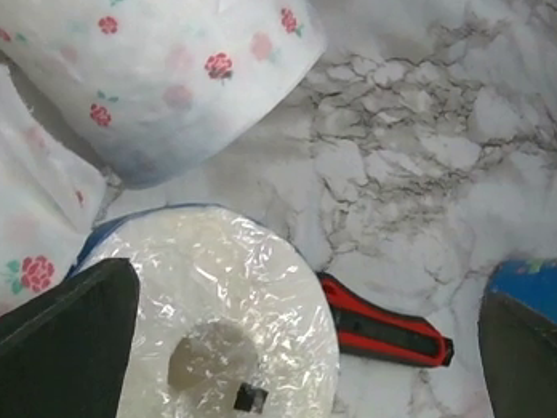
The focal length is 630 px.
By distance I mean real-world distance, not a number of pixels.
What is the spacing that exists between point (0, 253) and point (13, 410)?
0.075m

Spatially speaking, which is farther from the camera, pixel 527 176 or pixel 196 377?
pixel 527 176

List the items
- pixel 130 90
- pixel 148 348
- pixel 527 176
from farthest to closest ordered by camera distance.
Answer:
pixel 527 176
pixel 130 90
pixel 148 348

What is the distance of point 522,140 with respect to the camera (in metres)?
0.544

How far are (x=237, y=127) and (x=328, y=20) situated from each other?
19.9 centimetres

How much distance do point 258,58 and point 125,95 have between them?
48mm

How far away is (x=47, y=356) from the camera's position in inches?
4.18

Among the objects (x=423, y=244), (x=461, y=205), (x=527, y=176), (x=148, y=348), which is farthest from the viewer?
(x=527, y=176)

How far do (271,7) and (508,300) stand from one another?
14.8 centimetres

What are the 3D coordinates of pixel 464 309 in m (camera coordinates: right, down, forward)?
(0.142, 0.076, 0.464)

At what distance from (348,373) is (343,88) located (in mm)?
179

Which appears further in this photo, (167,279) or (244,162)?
(244,162)

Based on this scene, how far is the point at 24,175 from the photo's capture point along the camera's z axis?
168 millimetres

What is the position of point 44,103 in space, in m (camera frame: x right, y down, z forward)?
(-0.101, -0.045, 0.279)

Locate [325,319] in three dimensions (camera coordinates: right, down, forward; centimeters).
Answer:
(1.8, 4.1, 23.4)

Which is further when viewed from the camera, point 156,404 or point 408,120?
point 408,120

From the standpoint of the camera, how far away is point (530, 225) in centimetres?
54.0

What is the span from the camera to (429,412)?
0.426m

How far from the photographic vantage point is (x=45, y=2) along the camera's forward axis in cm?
20.8

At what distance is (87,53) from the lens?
0.707ft

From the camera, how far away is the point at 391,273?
1.363 feet

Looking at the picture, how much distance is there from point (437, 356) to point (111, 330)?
32.0cm

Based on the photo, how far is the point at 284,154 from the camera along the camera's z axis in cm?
36.5
